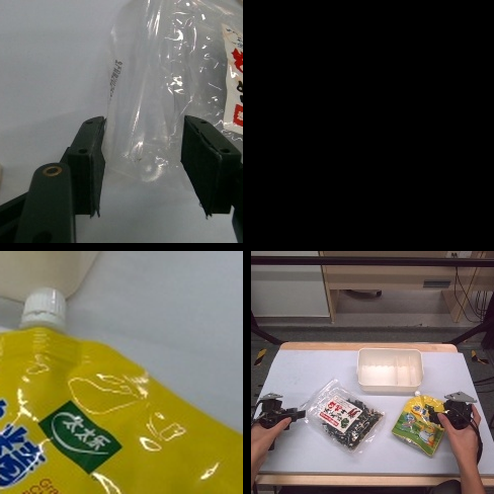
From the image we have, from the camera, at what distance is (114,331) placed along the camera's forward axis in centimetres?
19.3

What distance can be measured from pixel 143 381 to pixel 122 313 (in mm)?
53

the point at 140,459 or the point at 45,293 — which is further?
the point at 45,293

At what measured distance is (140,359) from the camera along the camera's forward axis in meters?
0.183

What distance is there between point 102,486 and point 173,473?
28 millimetres

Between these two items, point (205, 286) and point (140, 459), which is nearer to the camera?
point (140, 459)

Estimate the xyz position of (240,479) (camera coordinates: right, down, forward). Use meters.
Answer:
(0.043, 0.039, 0.128)

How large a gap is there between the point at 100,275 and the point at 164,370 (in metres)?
0.077

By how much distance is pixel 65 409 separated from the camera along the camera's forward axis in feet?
0.495

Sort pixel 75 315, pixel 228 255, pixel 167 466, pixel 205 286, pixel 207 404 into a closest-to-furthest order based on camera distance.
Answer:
pixel 167 466 → pixel 207 404 → pixel 75 315 → pixel 205 286 → pixel 228 255

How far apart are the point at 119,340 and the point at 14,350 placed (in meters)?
0.055

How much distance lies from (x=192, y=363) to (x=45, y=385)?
0.246 ft

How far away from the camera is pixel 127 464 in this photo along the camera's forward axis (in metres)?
0.139

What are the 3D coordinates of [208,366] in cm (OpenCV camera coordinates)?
(4.4, -0.3, 18.4)

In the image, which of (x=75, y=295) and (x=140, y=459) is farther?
(x=75, y=295)

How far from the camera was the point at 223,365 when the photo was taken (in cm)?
18.5

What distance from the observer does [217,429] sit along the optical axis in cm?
14.6

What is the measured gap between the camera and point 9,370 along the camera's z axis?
0.156 metres

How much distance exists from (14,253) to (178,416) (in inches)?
3.98

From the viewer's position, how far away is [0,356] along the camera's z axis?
16.0cm

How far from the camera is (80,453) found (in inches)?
5.52

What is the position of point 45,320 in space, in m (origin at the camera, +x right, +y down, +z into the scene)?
(-0.034, -0.024, 0.166)

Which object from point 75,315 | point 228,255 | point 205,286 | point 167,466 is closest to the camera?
point 167,466
